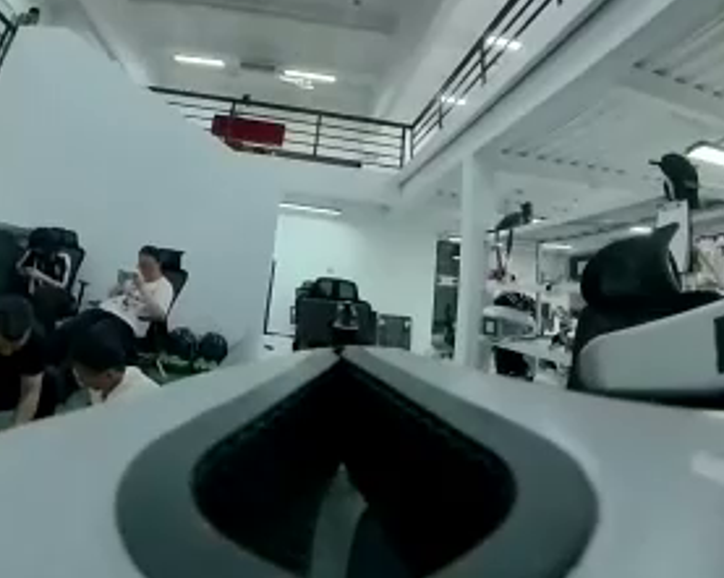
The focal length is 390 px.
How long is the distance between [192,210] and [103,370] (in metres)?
2.865

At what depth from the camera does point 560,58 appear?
207.5cm

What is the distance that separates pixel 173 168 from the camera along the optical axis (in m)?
3.660

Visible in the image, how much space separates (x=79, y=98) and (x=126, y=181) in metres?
1.224

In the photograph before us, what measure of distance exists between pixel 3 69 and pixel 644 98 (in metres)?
6.461

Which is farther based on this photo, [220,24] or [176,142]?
[220,24]

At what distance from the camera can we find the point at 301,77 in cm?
753.4

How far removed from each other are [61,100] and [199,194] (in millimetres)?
2034

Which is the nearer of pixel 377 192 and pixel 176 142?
pixel 176 142

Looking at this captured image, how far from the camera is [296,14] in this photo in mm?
5725

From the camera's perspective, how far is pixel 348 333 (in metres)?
1.387

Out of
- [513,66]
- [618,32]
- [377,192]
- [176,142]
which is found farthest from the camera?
[377,192]

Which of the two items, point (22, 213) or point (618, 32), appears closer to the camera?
point (618, 32)

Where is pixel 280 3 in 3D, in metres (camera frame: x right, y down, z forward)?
(-1.372, -4.854, 5.484)

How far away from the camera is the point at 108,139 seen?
3.456 metres

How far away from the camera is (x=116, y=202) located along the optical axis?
11.440ft

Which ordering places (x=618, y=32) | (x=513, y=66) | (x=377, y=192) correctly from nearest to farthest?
(x=618, y=32) → (x=513, y=66) → (x=377, y=192)

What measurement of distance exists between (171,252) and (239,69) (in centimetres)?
632.6

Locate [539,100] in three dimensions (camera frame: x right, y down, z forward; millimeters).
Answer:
(1245, -1205, 2362)

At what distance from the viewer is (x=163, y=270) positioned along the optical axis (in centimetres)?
288.8

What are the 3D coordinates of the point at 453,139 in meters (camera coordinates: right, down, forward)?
(0.953, -1.461, 3.747)

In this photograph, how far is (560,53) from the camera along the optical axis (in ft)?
6.783

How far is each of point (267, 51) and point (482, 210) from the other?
6.227m
